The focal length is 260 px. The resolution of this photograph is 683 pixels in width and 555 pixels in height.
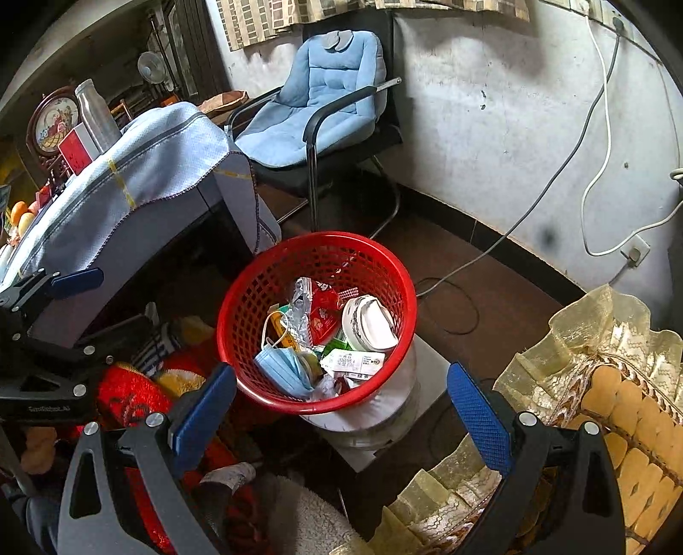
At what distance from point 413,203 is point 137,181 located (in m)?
1.075

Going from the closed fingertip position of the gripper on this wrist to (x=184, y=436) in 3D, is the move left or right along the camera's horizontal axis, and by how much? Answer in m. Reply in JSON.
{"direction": "left", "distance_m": 0.050}

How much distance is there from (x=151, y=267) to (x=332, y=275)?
0.765 feet

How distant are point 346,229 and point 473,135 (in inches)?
25.62

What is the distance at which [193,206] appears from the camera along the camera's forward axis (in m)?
0.234

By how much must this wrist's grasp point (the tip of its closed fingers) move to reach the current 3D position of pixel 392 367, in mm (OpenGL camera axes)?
(41, -27, -82)

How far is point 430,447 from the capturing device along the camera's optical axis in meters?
0.617

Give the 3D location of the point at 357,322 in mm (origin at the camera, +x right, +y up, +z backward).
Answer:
(15, -33, -275)

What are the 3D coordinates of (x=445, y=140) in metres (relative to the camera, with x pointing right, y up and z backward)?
(0.350, 0.518, -0.742)

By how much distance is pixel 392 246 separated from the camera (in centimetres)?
103.7

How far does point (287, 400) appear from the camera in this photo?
0.224 metres

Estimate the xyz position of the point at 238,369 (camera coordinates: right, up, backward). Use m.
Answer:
(-0.104, -0.077, -0.240)

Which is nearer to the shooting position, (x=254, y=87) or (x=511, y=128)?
(x=511, y=128)

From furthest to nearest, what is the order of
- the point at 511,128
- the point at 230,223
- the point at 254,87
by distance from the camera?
the point at 254,87, the point at 511,128, the point at 230,223

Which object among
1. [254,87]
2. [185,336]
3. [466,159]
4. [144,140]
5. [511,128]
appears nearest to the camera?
[144,140]

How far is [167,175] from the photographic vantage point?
18.5cm

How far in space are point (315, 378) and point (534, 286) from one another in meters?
0.944

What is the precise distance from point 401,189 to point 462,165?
34.7cm

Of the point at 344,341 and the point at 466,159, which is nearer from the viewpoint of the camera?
the point at 344,341

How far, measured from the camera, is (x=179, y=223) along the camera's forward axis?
23.4 cm

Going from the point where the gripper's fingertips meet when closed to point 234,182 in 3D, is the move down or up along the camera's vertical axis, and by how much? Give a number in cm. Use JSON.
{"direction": "up", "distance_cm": 14.1}

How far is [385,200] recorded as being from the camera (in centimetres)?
117.5

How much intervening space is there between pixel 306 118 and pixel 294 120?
0.184 feet

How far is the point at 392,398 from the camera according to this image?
1.192 ft

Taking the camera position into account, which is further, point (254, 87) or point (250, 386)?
point (254, 87)

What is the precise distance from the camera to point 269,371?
27.9 centimetres

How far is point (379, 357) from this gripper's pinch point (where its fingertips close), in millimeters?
149
